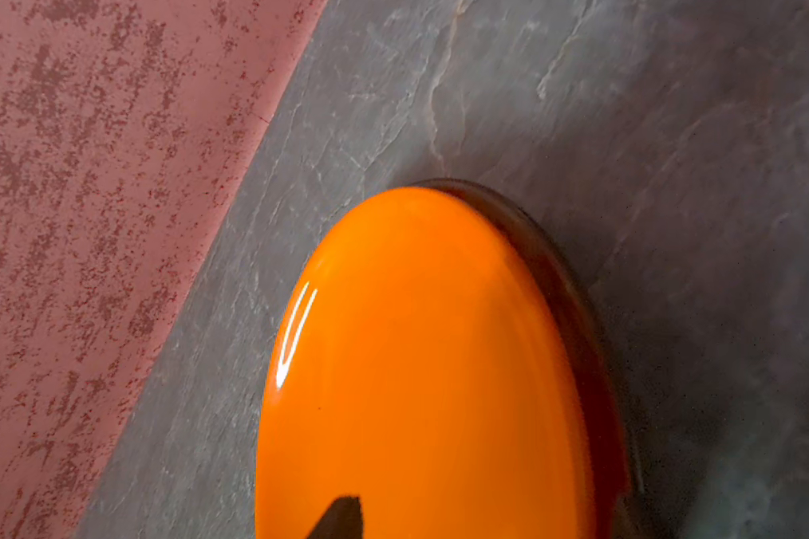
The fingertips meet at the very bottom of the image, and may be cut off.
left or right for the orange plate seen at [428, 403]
left
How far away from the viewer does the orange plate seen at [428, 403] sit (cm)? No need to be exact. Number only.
16
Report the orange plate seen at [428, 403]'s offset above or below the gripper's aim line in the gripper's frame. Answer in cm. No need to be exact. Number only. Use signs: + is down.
3
